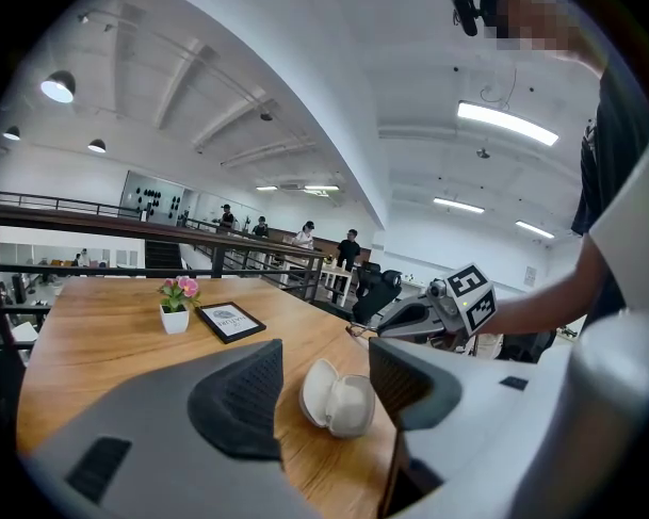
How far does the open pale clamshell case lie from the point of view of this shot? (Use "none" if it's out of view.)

0.9 ft.

